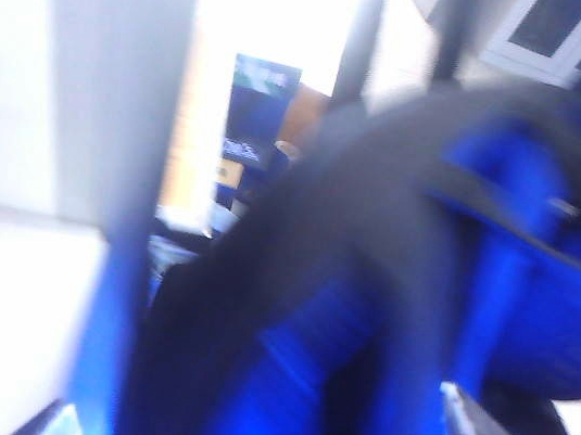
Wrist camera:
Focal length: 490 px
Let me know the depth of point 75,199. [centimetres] 24.7 centimetres.
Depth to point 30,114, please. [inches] 8.2 inches.
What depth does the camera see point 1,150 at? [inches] 8.8 inches.
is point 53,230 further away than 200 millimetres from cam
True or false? True.
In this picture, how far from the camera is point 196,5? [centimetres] 17.8 centimetres.
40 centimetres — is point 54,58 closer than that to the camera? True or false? True.
